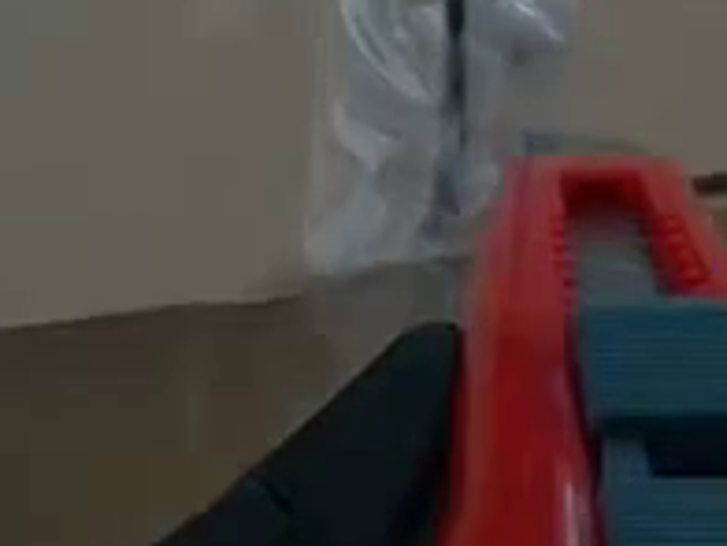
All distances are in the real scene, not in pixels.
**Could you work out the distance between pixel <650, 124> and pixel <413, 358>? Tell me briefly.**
Roughly 11.1 cm in a straight line.

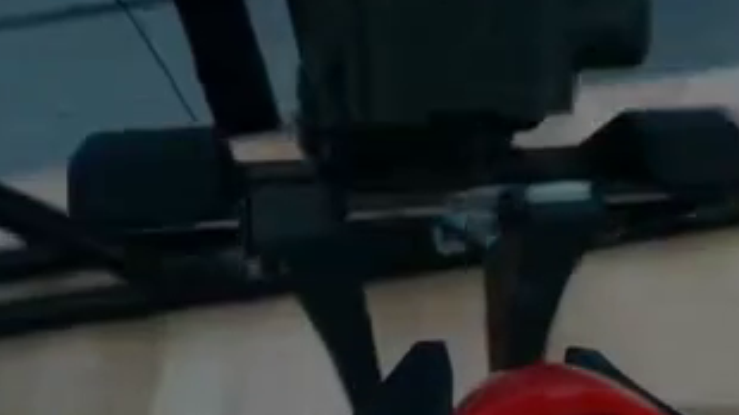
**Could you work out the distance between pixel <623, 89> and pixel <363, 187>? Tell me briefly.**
Roughly 50.4 cm in a straight line.

